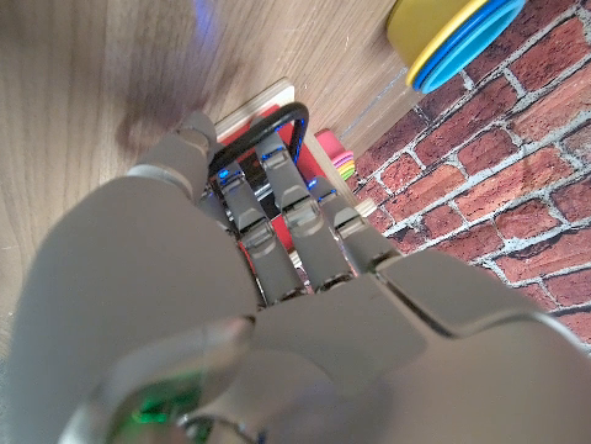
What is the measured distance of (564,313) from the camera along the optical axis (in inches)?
22.88

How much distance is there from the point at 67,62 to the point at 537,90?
0.65m

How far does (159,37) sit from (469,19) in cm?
19.5

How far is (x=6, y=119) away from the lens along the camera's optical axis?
0.10 m

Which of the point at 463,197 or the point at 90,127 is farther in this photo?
the point at 463,197

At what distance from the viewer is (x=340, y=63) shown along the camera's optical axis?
0.24 m

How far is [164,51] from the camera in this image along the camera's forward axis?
12.0 cm

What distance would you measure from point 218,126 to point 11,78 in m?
0.11

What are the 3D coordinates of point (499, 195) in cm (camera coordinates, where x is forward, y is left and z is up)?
(58.8, -40.0, 4.7)

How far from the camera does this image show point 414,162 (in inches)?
26.21

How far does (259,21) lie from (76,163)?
0.12 metres

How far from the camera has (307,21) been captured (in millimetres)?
169

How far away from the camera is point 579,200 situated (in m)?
0.52

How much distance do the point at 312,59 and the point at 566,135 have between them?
52.6 centimetres

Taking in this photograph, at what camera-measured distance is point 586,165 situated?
501 mm

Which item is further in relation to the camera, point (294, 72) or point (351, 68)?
point (351, 68)

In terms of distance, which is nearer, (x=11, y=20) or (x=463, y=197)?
(x=11, y=20)

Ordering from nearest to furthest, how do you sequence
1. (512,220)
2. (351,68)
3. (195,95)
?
(195,95), (351,68), (512,220)

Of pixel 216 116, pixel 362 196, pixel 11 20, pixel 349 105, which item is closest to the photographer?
pixel 11 20

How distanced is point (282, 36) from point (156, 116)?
8.6 cm

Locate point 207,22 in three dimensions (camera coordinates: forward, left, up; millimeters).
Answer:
(124, 41, 84)

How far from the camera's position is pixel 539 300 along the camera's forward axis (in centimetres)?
60.0

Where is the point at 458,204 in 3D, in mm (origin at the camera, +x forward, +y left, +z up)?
(638, -352, 35)
